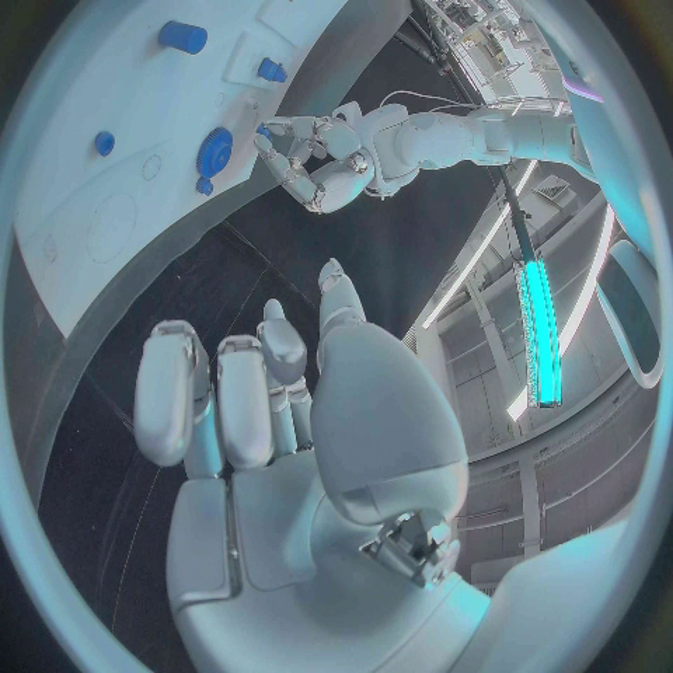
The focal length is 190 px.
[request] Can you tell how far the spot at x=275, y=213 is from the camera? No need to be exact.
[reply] 0.9 metres.
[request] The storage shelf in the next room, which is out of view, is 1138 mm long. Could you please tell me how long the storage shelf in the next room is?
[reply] The storage shelf in the next room is 1138 mm long.
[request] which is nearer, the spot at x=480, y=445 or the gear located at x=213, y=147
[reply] The gear located at x=213, y=147.
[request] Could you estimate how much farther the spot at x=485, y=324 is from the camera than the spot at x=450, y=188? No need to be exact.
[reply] 0.9 metres.
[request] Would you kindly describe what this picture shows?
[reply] A fisheye view from a robot's wrist shows its pale hand in the foreground, another robotic arm reaching towards a white table with blue parts, and a dark floor below.
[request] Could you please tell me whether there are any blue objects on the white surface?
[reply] Yes, there are several blue objects on the white surface.
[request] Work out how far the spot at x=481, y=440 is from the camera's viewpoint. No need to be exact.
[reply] 1.7 metres.
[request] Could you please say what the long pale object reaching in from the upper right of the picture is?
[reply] A robotic arm with a hand
